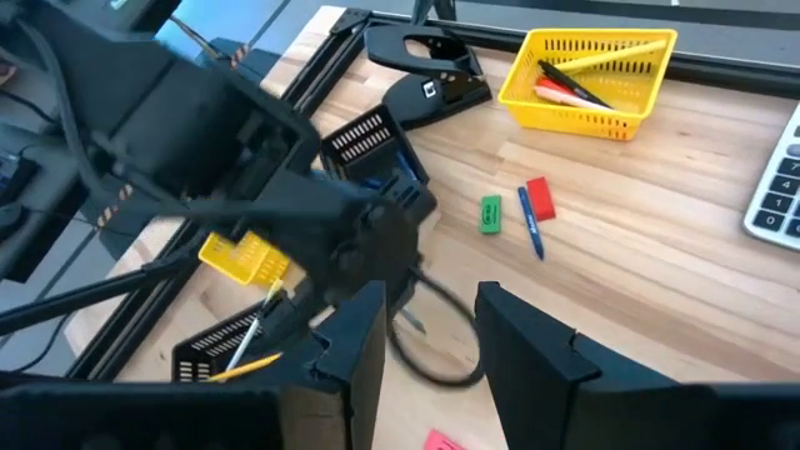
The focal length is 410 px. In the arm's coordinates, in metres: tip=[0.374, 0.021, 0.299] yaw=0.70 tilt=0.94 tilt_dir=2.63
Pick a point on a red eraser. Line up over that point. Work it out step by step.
Red eraser: at (538, 185)
Where the gripper would land: (561, 400)
Offset right in the picture ≈ 0.017 m (measured parallel to the ground, though from here the point appears left of the landing spot)
Offset up in the picture ≈ 0.220 m
Picture right, in the arm's axes = (cos(yaw), sin(yaw)) = (cos(0.70), sin(0.70)) = (0.765, 0.644)
Picture up, in the arm's axes = (-sin(yaw), cos(yaw)) = (-0.644, 0.765)
Move = offset right * picture right + offset up * picture up = 0.017 * (0.765, 0.644) + 0.220 * (-0.644, 0.765) = (-0.129, 0.179) m
New position = tip + move = (0.374, 0.021) + (-0.129, 0.179) = (0.245, 0.200) m
Distance to move = sqrt((-0.129)^2 + 0.179^2) = 0.221 m
Lined up to begin with (within 0.02 m)? 0.221 >= 0.02, so no
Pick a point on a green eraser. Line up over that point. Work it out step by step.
Green eraser: at (490, 204)
Where the gripper would land: (561, 400)
Offset right in the picture ≈ -0.038 m
Offset up in the picture ≈ 0.210 m
Picture right, in the arm's axes = (cos(yaw), sin(yaw)) = (cos(0.70), sin(0.70)) = (0.765, 0.644)
Picture up, in the arm's axes = (-sin(yaw), cos(yaw)) = (-0.644, 0.765)
Move = offset right * picture right + offset up * picture up = -0.038 * (0.765, 0.644) + 0.210 * (-0.644, 0.765) = (-0.164, 0.136) m
New position = tip + move = (0.374, 0.021) + (-0.164, 0.136) = (0.210, 0.157) m
Distance to move = sqrt((-0.164)^2 + 0.136^2) = 0.213 m
Lined up to begin with (within 0.02 m)? 0.213 >= 0.02, so no
